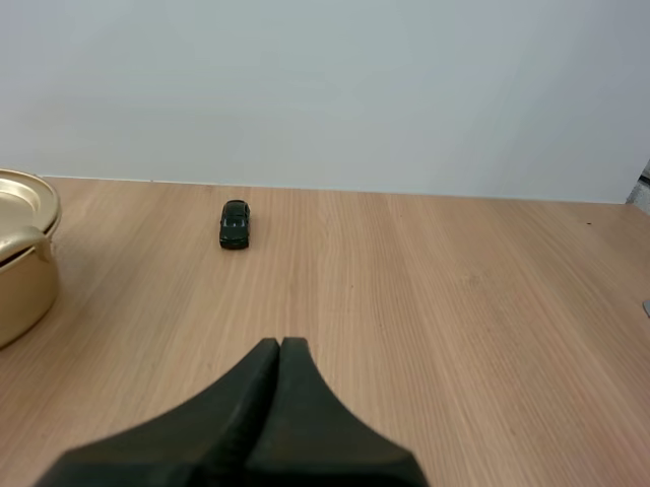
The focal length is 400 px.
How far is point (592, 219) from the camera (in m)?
0.470
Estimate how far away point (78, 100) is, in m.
0.421
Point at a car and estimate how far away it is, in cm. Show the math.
Position in the image: (233, 224)
Endpoints: (220, 225), (249, 225)
Apparent size = 249 - 220 = 29 px
Real size: about 2.7 cm
Depth = focal length * real size / apparent size = 400 * 2.7 / 29 = 37.2 cm
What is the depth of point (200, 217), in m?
0.418
